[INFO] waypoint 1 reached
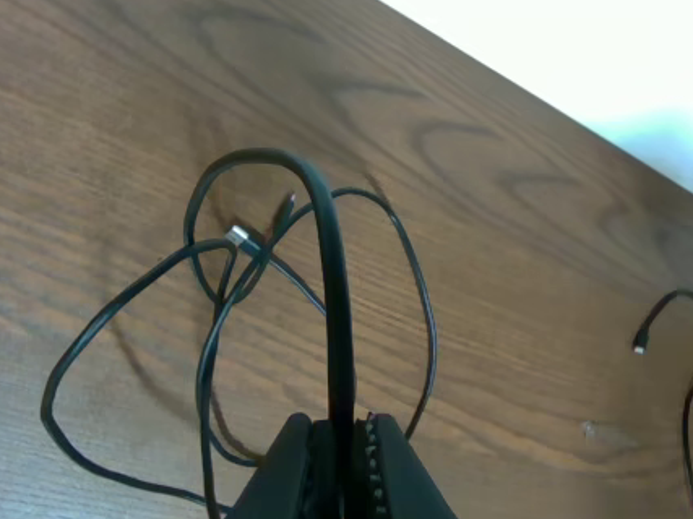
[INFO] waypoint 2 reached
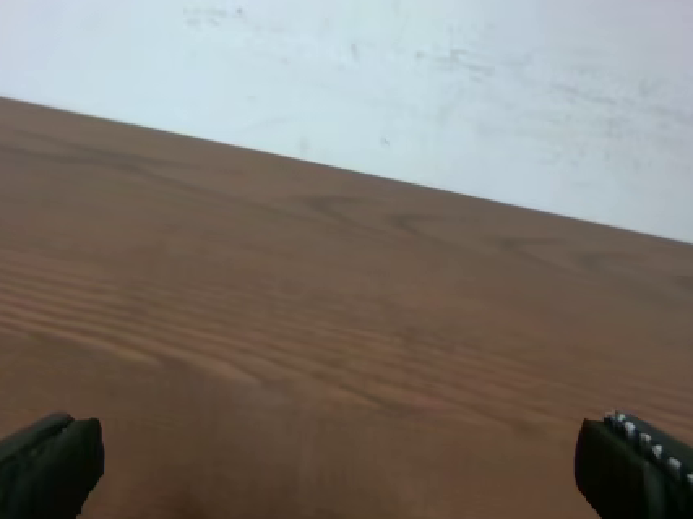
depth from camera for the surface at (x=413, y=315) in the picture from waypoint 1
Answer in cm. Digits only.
44.3
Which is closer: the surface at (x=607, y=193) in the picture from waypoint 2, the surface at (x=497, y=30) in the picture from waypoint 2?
surface at (x=497, y=30) in the picture from waypoint 2
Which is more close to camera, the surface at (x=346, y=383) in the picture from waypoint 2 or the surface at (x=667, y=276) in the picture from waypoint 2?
surface at (x=346, y=383) in the picture from waypoint 2
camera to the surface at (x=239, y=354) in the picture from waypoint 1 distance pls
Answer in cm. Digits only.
37.5
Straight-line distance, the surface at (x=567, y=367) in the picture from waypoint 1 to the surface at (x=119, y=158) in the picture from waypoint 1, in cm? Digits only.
43.8
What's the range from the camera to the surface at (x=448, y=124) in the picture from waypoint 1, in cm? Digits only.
48.4
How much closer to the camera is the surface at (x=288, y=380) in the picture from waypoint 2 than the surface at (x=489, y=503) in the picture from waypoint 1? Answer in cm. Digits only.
12.7
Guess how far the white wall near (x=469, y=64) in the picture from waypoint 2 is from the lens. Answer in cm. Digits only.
55.3
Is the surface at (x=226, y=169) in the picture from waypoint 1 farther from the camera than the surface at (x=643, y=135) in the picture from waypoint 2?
no
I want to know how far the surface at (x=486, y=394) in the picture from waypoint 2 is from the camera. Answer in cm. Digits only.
35.2
